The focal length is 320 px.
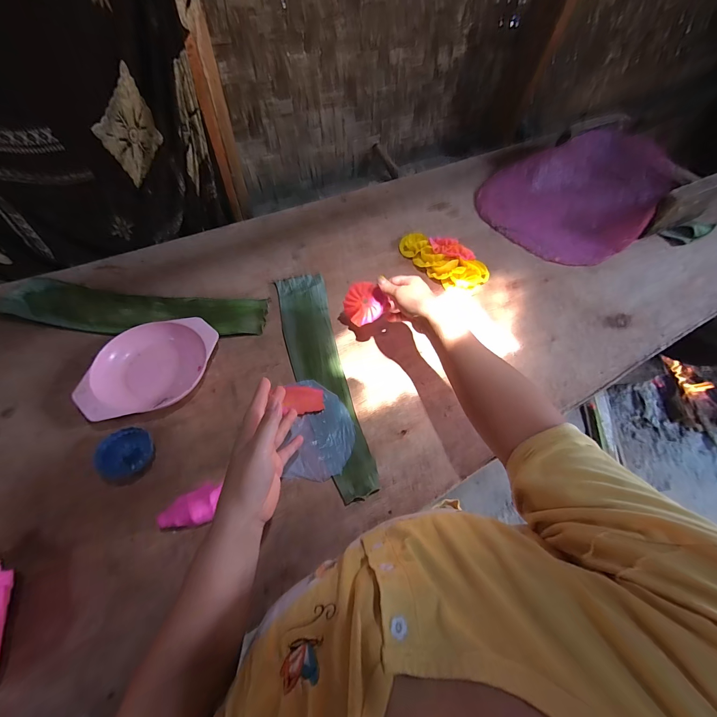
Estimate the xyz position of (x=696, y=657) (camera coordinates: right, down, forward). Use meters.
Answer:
(0.155, 0.138, 0.145)

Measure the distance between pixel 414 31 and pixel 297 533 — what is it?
39.77 inches

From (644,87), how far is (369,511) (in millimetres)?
1691

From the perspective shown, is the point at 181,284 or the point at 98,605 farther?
the point at 181,284

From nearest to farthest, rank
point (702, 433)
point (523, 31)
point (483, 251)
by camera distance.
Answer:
point (483, 251) < point (523, 31) < point (702, 433)

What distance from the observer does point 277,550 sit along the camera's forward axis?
363mm

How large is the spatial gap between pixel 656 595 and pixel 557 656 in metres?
0.063

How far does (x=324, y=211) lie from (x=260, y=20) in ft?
1.091

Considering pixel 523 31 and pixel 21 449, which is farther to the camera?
pixel 523 31

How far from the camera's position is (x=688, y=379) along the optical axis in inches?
58.04

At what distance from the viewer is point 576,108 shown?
43.95 inches

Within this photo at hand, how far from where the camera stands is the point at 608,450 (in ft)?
4.669

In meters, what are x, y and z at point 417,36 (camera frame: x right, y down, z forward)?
(0.132, -0.726, 0.710)

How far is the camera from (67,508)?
1.207 feet

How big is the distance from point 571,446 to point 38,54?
2.520ft

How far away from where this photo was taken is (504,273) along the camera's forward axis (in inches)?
24.96

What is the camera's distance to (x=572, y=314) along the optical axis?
1.914 feet

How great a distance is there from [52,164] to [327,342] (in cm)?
49.1

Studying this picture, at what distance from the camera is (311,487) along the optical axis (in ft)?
1.323

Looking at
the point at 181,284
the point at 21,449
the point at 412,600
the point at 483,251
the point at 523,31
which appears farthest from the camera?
the point at 523,31

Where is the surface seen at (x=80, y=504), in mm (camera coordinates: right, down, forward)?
(-328, 172, 371)

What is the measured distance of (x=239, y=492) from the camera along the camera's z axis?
27.2 centimetres
